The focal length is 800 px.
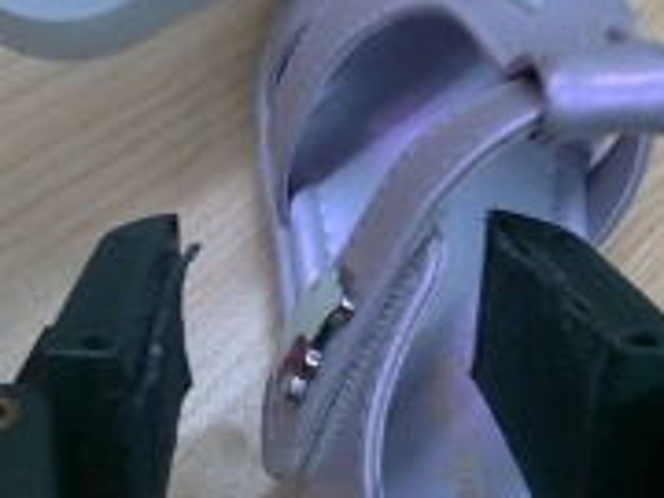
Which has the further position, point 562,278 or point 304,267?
point 304,267

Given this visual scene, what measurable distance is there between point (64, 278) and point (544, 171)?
0.089 m

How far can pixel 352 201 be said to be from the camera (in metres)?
0.145

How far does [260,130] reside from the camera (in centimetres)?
16.7

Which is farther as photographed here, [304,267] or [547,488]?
[304,267]

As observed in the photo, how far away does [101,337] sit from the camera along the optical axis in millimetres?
75

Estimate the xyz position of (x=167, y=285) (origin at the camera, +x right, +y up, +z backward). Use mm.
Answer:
(-19, -4, -90)

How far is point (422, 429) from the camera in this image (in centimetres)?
11.9

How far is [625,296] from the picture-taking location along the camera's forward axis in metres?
0.079

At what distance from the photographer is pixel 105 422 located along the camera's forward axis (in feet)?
0.236

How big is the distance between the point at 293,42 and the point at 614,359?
0.281ft

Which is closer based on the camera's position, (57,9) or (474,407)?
(474,407)

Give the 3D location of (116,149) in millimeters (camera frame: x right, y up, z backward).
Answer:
(-45, 21, -164)

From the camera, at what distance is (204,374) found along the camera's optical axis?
0.143 m

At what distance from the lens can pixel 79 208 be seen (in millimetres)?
156

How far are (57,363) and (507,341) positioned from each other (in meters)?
0.047

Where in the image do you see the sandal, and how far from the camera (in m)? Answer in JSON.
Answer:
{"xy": [433, 429], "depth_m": 0.119}

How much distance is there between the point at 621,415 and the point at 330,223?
77 millimetres
